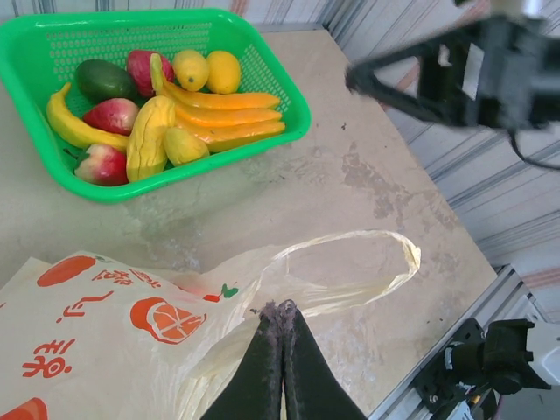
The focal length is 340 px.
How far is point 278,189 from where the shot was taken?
0.58m

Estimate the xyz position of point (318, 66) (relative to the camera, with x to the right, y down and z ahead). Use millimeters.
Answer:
(97, -323, 775)

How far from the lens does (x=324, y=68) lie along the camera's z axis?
780 millimetres

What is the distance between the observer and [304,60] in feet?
2.50

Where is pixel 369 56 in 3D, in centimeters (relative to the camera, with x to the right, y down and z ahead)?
(23.4, -38.0, 85.2)

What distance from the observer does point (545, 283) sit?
710mm

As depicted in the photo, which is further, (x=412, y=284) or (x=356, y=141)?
(x=356, y=141)

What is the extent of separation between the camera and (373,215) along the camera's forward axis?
2.110ft

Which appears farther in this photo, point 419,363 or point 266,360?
point 419,363

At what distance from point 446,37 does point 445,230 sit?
0.59 m

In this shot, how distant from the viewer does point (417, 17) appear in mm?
734

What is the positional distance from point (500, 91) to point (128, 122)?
0.42 metres

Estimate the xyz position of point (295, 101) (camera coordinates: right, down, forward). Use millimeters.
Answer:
(30, -171, 550)

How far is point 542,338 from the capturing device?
440 mm

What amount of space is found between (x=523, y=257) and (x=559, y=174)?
0.19 m

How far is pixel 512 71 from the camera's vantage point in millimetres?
197

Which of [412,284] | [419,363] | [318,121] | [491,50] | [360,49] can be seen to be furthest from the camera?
[360,49]

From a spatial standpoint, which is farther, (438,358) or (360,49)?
(360,49)

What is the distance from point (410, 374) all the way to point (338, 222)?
26.6 centimetres

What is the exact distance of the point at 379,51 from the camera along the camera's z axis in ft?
2.72

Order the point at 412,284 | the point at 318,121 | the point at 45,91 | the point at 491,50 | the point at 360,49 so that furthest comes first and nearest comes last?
the point at 360,49
the point at 318,121
the point at 412,284
the point at 45,91
the point at 491,50

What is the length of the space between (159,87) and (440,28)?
60.2 cm

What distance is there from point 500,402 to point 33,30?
0.89 m
